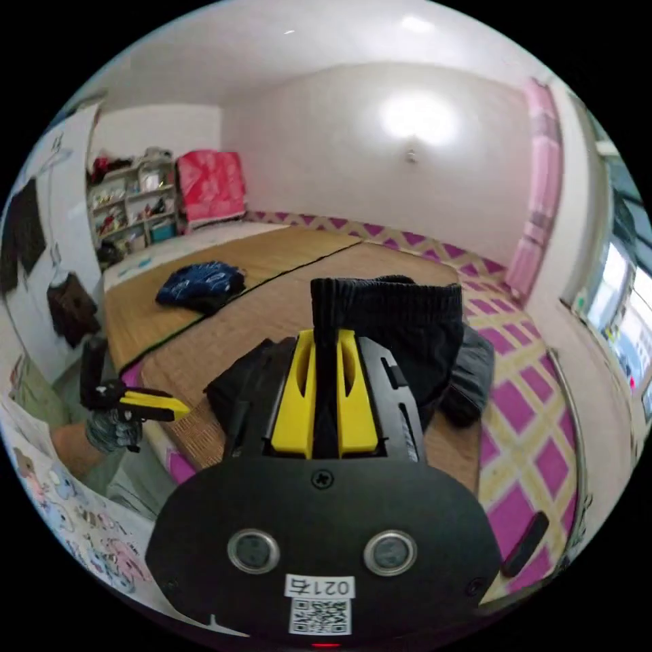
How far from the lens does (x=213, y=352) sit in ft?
1.578

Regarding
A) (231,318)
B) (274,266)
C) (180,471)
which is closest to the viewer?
(180,471)

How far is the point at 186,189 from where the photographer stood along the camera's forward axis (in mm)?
1556

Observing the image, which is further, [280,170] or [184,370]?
[280,170]

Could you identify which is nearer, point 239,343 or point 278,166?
point 239,343

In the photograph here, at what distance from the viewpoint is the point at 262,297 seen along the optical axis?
2.377 ft

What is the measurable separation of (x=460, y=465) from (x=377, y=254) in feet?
4.784

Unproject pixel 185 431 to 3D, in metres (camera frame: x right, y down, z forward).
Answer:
(-0.297, 0.207, 0.307)

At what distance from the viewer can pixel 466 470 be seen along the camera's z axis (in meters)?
0.271

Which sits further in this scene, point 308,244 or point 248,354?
point 308,244

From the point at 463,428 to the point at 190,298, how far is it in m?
0.960

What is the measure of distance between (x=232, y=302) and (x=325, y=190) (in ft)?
5.958

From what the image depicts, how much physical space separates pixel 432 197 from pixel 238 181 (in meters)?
2.467

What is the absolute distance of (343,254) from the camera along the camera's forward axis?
4.273ft

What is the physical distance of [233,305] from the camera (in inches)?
26.22

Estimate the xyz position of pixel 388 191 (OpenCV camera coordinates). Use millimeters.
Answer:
(590, -1345, 1485)

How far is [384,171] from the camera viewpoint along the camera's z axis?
1.384 meters

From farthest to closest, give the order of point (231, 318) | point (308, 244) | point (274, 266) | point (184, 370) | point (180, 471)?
point (308, 244) > point (274, 266) > point (231, 318) > point (184, 370) > point (180, 471)

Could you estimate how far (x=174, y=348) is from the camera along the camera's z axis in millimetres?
468

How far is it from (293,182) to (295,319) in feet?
6.954

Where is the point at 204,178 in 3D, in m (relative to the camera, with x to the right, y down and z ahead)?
(-1.557, -1.958, 1.659)

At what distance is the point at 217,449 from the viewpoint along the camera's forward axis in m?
0.295

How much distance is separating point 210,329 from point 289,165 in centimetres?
228.1
